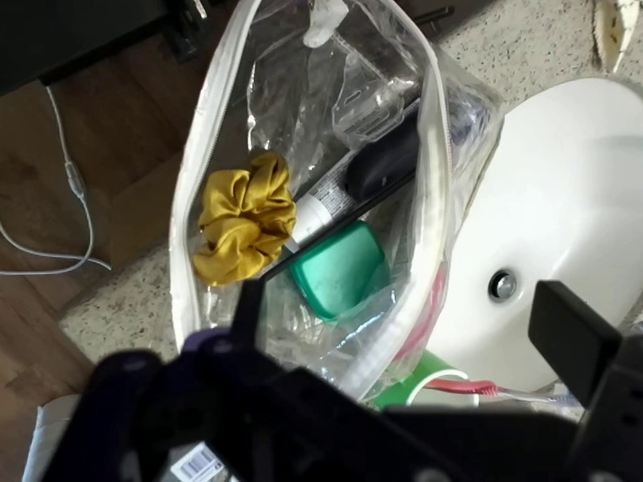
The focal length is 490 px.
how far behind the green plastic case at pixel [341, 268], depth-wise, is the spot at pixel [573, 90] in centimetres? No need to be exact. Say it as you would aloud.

Eleven centimetres.

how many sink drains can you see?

There is one sink drain.

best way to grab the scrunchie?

Pinch a fold of the fabric and lift.

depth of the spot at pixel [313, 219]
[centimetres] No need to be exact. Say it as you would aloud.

Forty centimetres.

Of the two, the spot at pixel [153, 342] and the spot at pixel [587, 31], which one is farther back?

The spot at pixel [587, 31].

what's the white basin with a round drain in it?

a sink

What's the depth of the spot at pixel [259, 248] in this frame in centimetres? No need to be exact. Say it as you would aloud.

Thirty-four centimetres.

